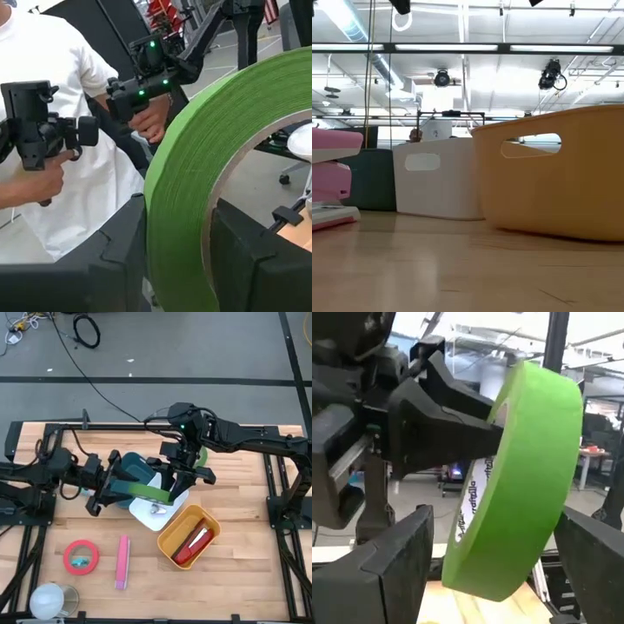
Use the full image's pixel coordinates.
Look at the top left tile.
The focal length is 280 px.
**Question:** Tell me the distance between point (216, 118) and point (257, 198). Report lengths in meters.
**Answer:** 1.96 m

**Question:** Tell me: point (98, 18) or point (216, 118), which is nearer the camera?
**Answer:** point (216, 118)

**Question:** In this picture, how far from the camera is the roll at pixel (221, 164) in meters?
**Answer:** 0.09 m

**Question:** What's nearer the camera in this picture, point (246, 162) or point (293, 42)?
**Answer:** point (293, 42)

